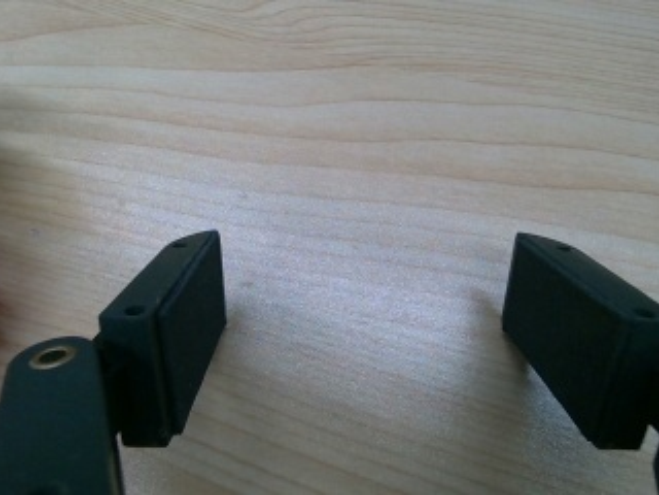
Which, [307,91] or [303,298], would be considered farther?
[307,91]

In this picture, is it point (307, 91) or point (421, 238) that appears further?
point (307, 91)

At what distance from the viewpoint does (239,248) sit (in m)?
0.113

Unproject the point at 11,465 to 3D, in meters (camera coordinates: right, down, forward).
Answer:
(-0.029, 0.020, 0.041)

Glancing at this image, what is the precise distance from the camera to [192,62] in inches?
5.73

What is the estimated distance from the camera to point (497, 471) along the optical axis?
89 mm

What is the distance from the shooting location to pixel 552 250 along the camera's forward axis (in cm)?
8.1

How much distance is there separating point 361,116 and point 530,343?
82mm

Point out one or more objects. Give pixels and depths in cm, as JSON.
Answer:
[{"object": "bench", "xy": [408, 124], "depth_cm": 13.3}]

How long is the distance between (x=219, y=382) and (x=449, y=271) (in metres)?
0.060

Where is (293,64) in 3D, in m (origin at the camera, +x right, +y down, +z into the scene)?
(-0.012, -0.059, 0.145)

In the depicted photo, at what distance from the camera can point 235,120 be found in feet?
0.438

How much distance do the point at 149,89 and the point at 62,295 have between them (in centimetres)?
7.0

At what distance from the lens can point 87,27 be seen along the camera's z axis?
154 mm

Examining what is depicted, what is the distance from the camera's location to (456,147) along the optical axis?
12.9 cm

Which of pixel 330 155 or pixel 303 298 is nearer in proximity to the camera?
pixel 303 298

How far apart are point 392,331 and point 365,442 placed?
2.5 cm

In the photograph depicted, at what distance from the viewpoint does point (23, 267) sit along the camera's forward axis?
11.0cm
